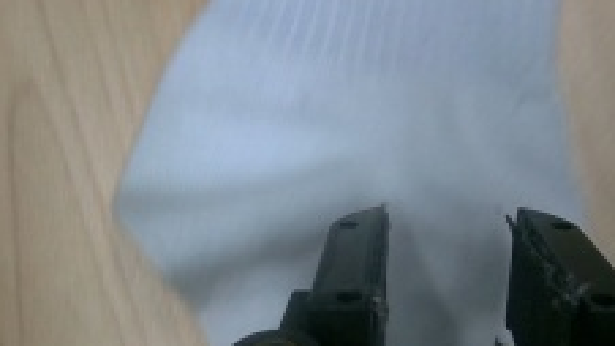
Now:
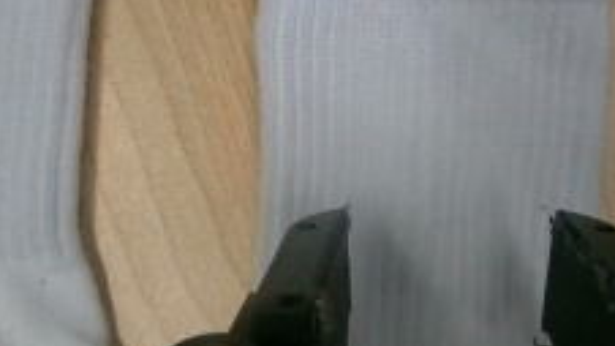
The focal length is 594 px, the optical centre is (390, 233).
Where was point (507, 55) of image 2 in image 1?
out of view
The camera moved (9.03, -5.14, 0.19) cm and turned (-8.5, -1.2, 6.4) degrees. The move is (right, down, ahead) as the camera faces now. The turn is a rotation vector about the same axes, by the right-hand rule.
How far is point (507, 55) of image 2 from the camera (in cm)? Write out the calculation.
Match in image 1: out of view, so can't triangulate
Estimated depth ≈ 12.1 cm
